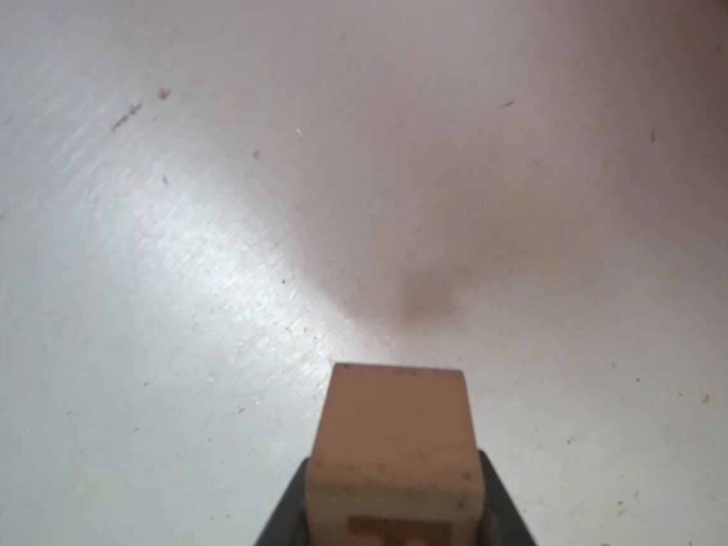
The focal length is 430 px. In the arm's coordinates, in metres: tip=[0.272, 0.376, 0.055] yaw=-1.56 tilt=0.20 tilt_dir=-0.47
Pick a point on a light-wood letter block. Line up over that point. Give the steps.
Light-wood letter block: at (394, 445)
Where the gripper would land: (402, 477)
Error right in the image ≈ -0.003 m
Error up in the image ≈ 0.020 m
Image right, in the arm's axes = (cos(yaw), sin(yaw)) = (cos(-1.56), sin(-1.56)) = (0.011, -1.000)
Image up, in the arm's axes = (-sin(yaw), cos(yaw)) = (1.000, 0.011)
Move = error right · image right + error up · image up = -0.003 · (0.011, -1.000) + 0.020 · (1.000, 0.011) = (0.020, 0.003) m
Target = tip + move = (0.272, 0.376) + (0.020, 0.003) = (0.292, 0.379) m
Length of the move = √(0.020² + 0.003²) = 0.02022 m
Lined up before the move (within 0.02 m)? 0.02022 ≥ 0.02, so no
